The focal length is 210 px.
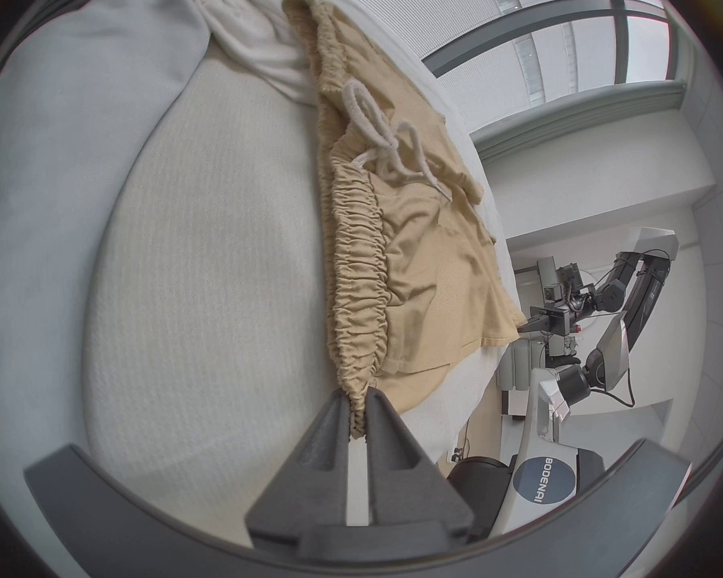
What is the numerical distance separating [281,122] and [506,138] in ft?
6.742

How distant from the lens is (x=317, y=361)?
9.5cm

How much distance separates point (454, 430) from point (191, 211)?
11.50 inches

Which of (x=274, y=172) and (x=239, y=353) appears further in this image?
(x=274, y=172)

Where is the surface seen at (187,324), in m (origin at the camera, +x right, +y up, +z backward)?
(-0.061, -0.013, -0.059)

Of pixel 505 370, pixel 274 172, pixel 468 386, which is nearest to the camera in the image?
pixel 274 172

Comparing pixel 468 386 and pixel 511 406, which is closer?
pixel 468 386

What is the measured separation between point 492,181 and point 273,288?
2.223 metres

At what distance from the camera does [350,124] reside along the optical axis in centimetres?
10.5

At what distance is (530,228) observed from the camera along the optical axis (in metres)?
1.502

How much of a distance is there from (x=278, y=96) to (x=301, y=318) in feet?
0.471

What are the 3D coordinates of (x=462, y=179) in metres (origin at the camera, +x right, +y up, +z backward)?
(0.146, 0.155, -0.258)

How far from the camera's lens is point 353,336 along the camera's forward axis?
9.0 cm

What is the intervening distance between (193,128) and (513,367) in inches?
108.24

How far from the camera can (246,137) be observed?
0.270ft

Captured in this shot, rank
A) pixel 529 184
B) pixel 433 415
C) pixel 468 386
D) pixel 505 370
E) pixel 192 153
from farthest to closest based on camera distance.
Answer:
pixel 505 370 → pixel 529 184 → pixel 468 386 → pixel 433 415 → pixel 192 153

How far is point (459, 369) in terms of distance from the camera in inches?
8.67

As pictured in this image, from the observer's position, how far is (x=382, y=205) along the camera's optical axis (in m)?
0.117

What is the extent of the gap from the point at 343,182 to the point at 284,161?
35 millimetres

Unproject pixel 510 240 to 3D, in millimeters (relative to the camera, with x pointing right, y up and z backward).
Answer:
(1413, 447, -1696)

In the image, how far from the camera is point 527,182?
141.2 cm

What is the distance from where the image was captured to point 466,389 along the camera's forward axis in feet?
0.761

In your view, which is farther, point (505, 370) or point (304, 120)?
point (505, 370)
